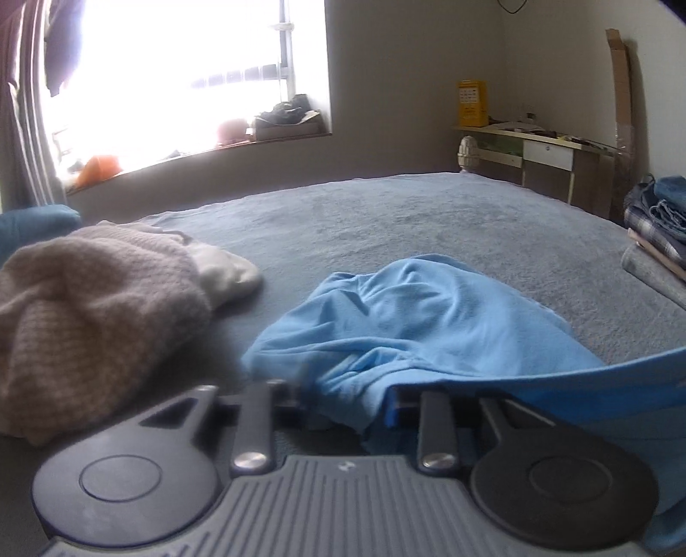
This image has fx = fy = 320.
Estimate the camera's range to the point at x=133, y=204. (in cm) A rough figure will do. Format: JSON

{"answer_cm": 124}

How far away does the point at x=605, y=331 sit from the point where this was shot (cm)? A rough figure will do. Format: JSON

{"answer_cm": 23}

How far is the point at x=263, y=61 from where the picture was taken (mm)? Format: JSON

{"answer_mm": 1607}

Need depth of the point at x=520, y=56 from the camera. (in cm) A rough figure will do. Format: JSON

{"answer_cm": 121}

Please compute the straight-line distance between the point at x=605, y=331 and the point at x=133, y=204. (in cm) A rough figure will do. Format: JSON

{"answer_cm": 171}

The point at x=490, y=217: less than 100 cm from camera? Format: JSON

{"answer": true}

